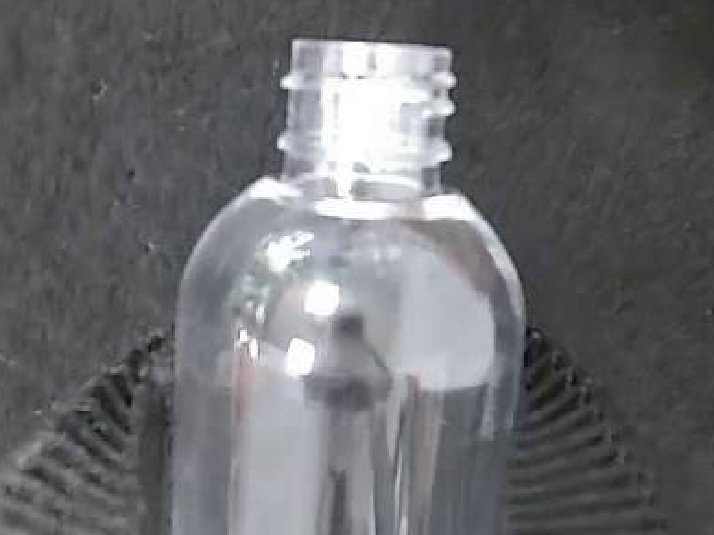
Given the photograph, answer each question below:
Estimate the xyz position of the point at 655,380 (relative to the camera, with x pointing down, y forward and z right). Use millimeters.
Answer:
(19, 149, 51)

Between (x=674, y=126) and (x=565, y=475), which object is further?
(x=674, y=126)

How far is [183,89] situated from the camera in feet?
0.43

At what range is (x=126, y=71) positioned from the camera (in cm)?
12.8

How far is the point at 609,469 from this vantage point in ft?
0.32

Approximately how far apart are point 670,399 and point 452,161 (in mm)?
57

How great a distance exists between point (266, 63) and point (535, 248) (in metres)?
0.05

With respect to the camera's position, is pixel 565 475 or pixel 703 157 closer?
pixel 565 475

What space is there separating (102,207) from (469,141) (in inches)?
2.37

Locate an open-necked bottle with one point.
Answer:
(345, 434)

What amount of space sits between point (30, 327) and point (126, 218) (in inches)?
0.93

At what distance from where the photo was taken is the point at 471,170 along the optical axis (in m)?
0.14

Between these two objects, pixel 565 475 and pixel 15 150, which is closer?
pixel 565 475

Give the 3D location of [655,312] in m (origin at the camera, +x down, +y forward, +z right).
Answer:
(0.008, 0.147, 0.051)

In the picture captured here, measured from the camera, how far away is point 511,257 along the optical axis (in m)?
0.14

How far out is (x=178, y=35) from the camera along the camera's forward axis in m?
0.13

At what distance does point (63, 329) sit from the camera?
0.13m

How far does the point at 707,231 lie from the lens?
145 mm
